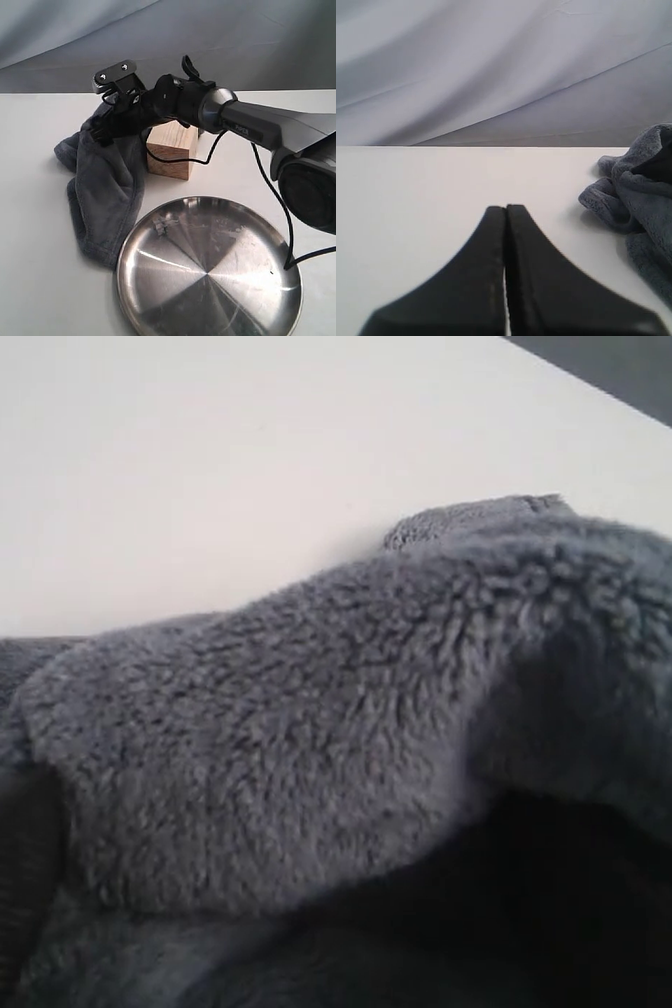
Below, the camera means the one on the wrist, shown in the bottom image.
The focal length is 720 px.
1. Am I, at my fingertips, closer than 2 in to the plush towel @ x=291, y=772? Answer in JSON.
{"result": true}
